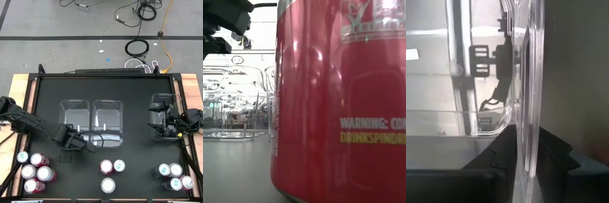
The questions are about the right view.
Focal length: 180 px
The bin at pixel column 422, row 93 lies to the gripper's left.
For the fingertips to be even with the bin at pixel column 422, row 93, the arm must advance 82 millimeters.
